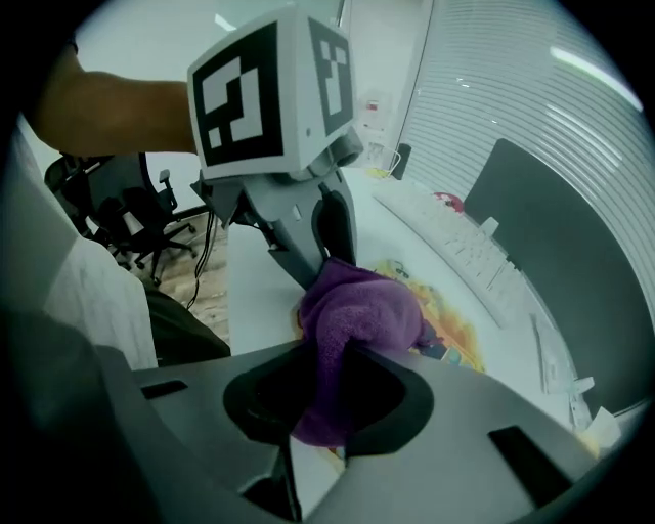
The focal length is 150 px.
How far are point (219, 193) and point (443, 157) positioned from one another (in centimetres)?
63.0

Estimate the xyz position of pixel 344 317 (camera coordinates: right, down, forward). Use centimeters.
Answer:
(1.0, 4.0, 10.6)

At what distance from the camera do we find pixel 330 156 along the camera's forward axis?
0.09m

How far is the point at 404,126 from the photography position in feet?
1.55

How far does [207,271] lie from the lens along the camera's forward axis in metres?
1.04

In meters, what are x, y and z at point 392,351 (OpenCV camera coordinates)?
(0.037, 0.053, 0.080)

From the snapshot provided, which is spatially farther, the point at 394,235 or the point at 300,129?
the point at 394,235

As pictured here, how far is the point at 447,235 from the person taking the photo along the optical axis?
23.2 centimetres

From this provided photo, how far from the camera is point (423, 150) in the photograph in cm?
44.7

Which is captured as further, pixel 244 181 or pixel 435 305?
pixel 435 305

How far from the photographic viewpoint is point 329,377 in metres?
0.08

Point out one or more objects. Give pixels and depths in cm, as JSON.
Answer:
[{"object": "cloth", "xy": [358, 312], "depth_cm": 10.9}]

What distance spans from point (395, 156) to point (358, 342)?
57.0 centimetres

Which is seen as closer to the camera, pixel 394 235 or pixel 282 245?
pixel 282 245

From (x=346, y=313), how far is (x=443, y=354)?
5.06 inches

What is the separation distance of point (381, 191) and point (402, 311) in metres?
0.28

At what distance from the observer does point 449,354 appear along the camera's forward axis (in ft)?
0.42

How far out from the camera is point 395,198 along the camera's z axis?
0.986 ft
